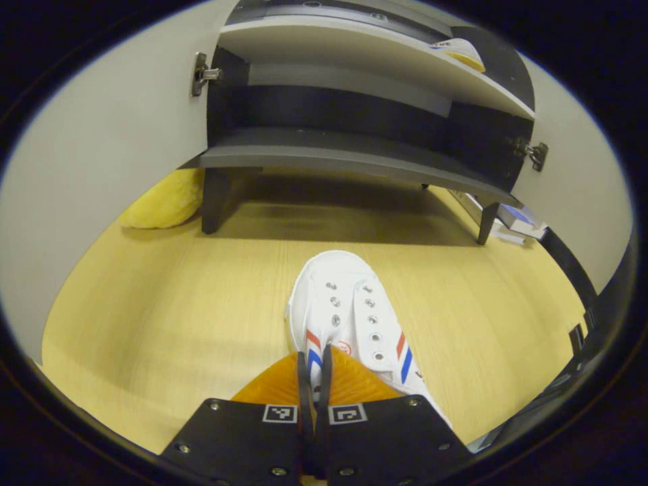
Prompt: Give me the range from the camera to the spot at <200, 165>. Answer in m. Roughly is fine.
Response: I'd say 0.18 m.

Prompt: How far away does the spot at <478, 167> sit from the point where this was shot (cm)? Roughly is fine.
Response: It's 33 cm away.

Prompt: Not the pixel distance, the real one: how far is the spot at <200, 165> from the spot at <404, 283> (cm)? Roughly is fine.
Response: I get 27 cm.

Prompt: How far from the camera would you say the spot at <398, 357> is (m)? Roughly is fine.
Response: Close to 0.12 m.

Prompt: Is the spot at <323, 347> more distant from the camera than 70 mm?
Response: yes

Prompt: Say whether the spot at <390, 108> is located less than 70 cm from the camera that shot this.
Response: yes

